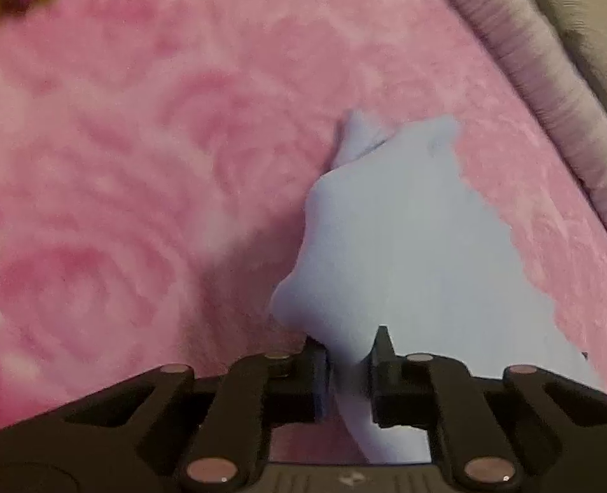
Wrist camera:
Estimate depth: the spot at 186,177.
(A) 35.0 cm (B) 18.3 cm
(B)
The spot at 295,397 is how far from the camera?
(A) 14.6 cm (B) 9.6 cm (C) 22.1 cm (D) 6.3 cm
(B)
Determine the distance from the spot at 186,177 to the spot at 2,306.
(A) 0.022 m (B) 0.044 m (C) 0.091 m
(C)
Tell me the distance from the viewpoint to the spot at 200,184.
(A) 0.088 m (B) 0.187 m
(B)
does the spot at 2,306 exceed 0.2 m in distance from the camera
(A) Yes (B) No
(B)
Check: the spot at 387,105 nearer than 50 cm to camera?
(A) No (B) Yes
(B)
